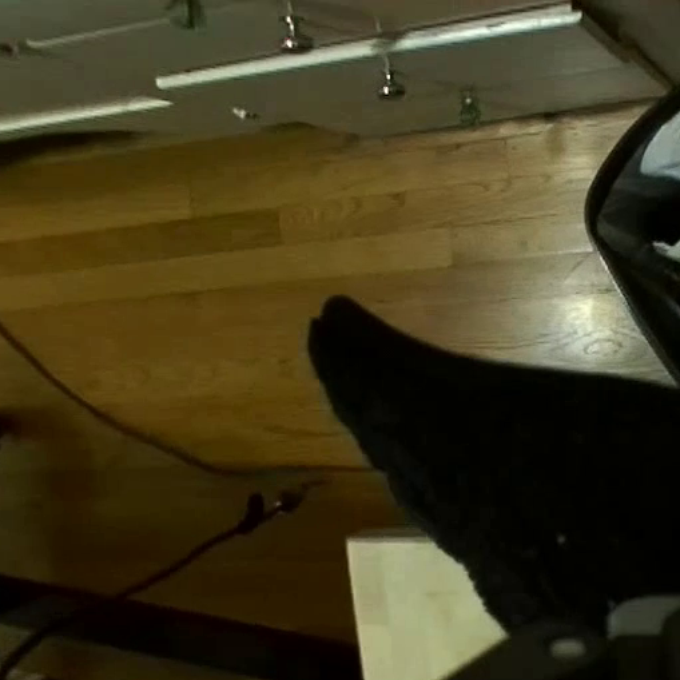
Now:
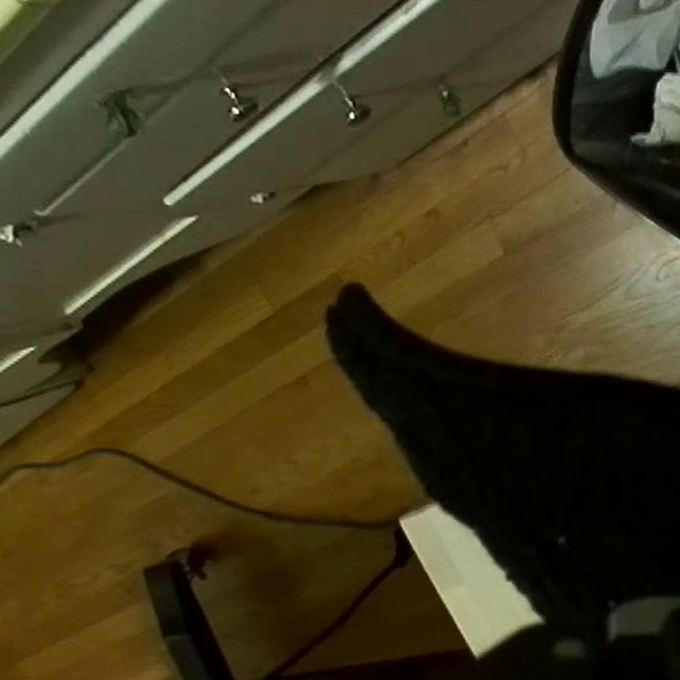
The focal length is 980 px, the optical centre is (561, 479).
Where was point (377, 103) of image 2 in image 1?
[411, 87]
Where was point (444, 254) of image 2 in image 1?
[391, 239]
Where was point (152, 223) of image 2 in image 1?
[124, 91]
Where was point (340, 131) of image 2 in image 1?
[361, 94]
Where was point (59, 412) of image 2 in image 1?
out of view
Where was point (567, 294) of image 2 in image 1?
[495, 328]
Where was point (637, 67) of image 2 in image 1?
out of view
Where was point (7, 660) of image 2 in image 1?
out of view
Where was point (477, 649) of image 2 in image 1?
out of view
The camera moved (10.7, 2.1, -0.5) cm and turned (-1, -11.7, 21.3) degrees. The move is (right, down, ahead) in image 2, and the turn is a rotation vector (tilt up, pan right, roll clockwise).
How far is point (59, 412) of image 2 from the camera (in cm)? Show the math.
Match in image 1: out of view, so can't triangulate
Depth ~ 198.5 cm
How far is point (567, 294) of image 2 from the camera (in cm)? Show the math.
Match in image 1: (495, 328)
Lens distortion: small
Corrected for the turn = (495, 328) rotated by (1, 11.7, -21.3) degrees = (637, 308)
Disparity in x = 637 - 567 = 70 px
Pixels from centre = 637 - 561 = 76 px
Depth = (focal length * move right - pixels from centre * move ahead) / disparity = (980 * 10.7 - 76 * (-0.5)) / 70 = (10486 - (-38)) / 70 = 10524 / 70 = 150.3 cm
